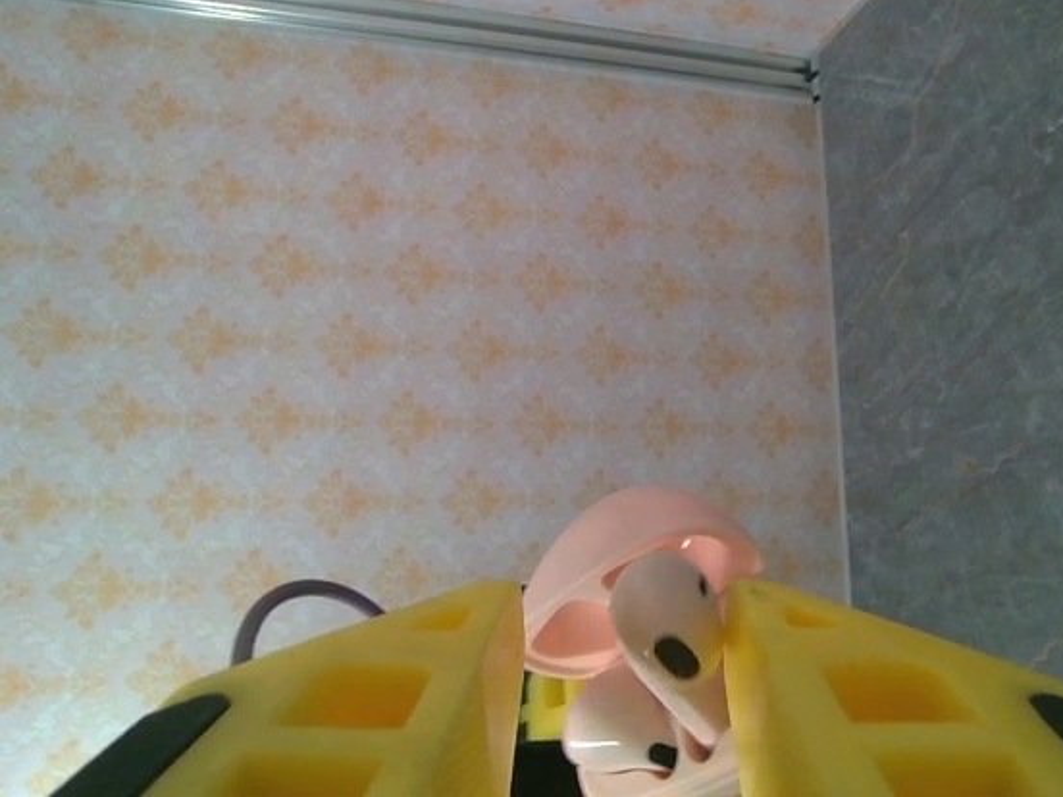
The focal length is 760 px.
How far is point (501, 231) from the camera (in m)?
0.77
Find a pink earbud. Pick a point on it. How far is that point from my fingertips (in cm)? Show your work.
Where the fingertips would meet: pixel (627, 611), depth ≈ 9.3 cm
Pink earbud: pixel (665, 605), depth ≈ 10.2 cm
Ahead = object depth − fingertip depth = 10.2 − 9.3 = 0.9 cm
Right of the fingertips ≈ 0.5 cm
Down from the fingertips ≈ 0.3 cm
Straight-line distance = √(ahead² + right² + down²) = √(0.9² + 0.5² + 0.3²) = 1.1 cm
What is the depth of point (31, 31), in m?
0.69
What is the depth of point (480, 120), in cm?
78.5
